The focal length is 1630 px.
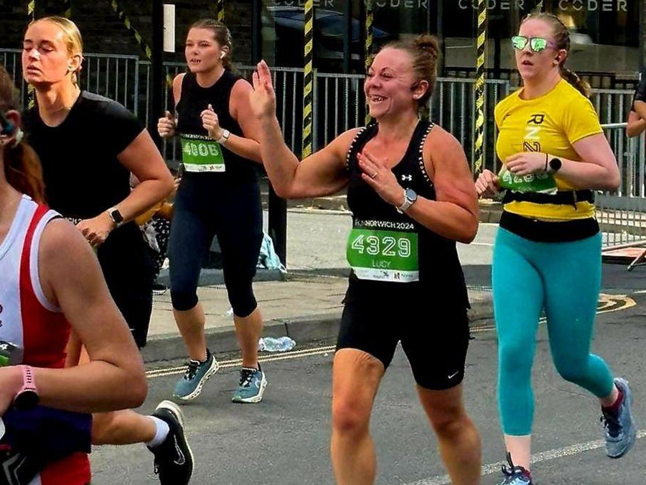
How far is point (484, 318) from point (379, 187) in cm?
685

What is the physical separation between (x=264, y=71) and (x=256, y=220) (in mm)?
2966

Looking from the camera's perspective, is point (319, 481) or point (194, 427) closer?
point (319, 481)

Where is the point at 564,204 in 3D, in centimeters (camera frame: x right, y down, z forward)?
(97, -15, 652)

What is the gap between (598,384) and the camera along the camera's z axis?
262 inches

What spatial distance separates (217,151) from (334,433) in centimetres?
331

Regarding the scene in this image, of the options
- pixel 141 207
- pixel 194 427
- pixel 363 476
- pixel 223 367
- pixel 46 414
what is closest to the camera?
pixel 46 414

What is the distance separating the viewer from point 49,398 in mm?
3104

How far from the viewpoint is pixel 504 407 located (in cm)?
619

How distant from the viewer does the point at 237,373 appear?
9.48 metres

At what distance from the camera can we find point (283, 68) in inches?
753

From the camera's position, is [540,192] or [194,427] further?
[194,427]

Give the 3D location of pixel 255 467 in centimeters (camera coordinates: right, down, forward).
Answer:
(-29, 96, 695)

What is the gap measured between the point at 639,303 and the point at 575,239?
628 cm

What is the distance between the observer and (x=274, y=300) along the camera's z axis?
12.0 m

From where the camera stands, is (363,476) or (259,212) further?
(259,212)

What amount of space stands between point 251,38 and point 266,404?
1402 centimetres

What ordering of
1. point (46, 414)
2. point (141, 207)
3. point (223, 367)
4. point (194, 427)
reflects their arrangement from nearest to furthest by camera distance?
point (46, 414), point (141, 207), point (194, 427), point (223, 367)

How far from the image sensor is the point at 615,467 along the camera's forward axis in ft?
22.9

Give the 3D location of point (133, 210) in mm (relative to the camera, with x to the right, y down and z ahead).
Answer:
(-746, -124, 6426)

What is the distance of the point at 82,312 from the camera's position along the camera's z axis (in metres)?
3.24

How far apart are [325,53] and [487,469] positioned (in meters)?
15.4

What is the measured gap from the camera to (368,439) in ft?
17.6
